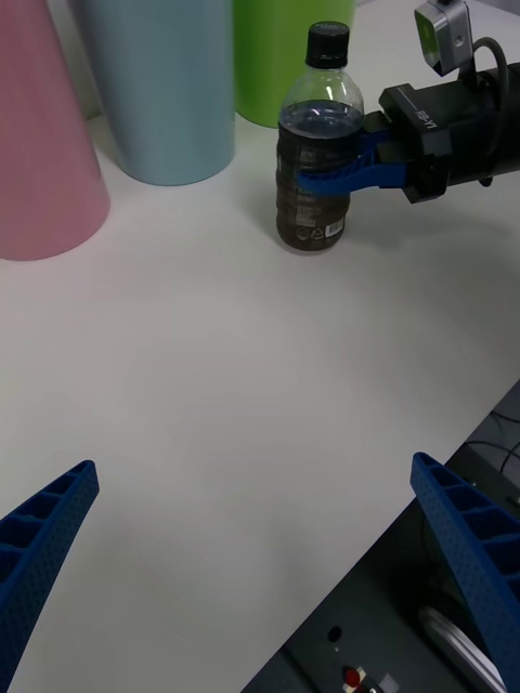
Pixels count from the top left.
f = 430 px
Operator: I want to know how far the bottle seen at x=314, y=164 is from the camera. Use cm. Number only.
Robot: 35.3
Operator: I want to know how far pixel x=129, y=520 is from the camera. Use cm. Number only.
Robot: 29.6
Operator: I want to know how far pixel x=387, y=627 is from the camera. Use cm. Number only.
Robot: 78.0
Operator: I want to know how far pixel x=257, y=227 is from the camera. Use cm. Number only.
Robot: 45.9
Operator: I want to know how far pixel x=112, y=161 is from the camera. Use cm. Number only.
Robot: 52.5
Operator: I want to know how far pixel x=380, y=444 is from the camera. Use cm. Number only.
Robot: 32.4
